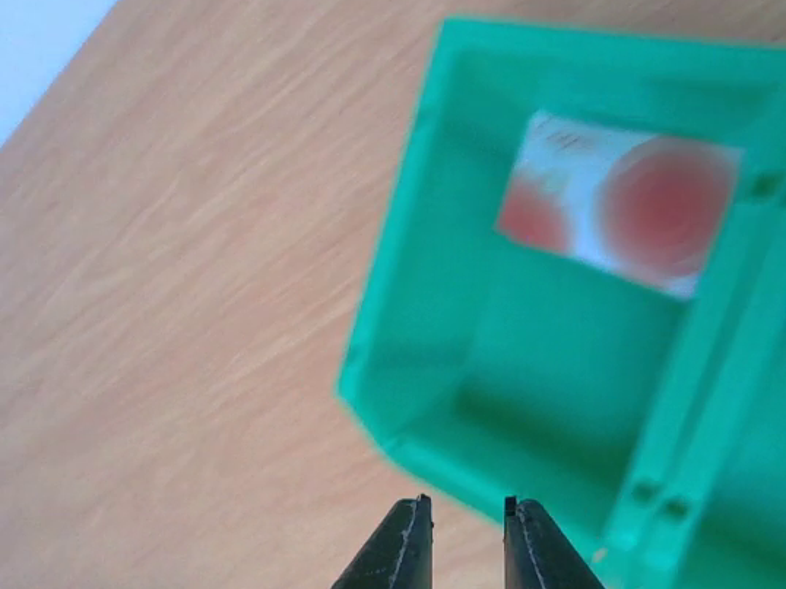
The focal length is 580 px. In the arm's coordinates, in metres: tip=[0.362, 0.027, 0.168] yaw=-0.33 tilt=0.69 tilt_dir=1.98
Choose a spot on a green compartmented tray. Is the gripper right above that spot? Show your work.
Green compartmented tray: at (669, 424)
Going straight down, the gripper lands at: (658, 421)
Offset right in the image ≈ 0.018 m
Offset up in the image ≈ 0.009 m
Image right, in the arm's axes = (cos(yaw), sin(yaw)) = (cos(-0.33), sin(-0.33)) = (0.946, -0.324)
Image up, in the arm's axes = (-sin(yaw), cos(yaw)) = (0.324, 0.946)
Move = offset right × image right + offset up × image up = 0.018 × (0.946, -0.324) + 0.009 × (0.324, 0.946) = (0.020, 0.003) m
Goal = tip + move = (0.362, 0.027) + (0.020, 0.003) = (0.382, 0.030) m
Distance to move = √(0.020² + 0.003²) = 0.02022 m
Lined up (within 0.02 m)? 0.02022 ≥ 0.02, so no
